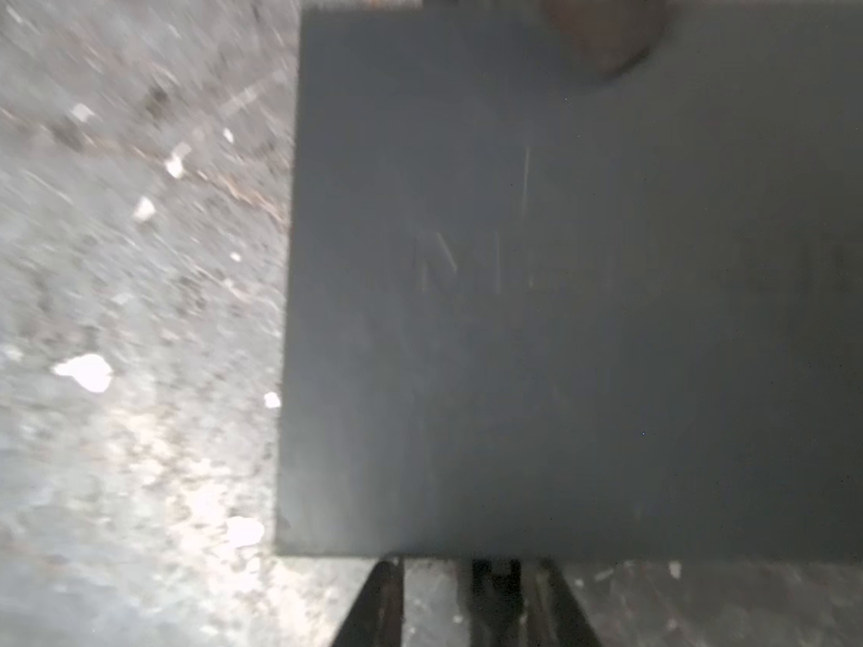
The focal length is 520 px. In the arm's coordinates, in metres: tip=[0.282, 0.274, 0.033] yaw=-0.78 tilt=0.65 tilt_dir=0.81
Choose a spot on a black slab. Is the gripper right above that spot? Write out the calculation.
Black slab: pixel (722, 304)
Going straight down, the gripper lands at: (463, 547)
Gap right in the picture: about 0.050 m
Gap up in the picture: about 0.047 m
Picture right, in the arm's axes = (cos(yaw), sin(yaw)) = (cos(-0.78), sin(-0.78)) = (0.711, -0.703)
Picture up, in the arm's axes = (-sin(yaw), cos(yaw)) = (0.703, 0.711)
Move = gap right * picture right + gap up * picture up = 0.050 * (0.711, -0.703) + 0.047 * (0.703, 0.711) = (0.069, -0.002) m
Target = tip + move = (0.282, 0.274) + (0.069, -0.002) = (0.351, 0.272) m
Distance to move = sqrt(0.069^2 + (-0.002)^2) = 0.069 m
Lined up (within 0.02 m)? 0.069 >= 0.02, so no
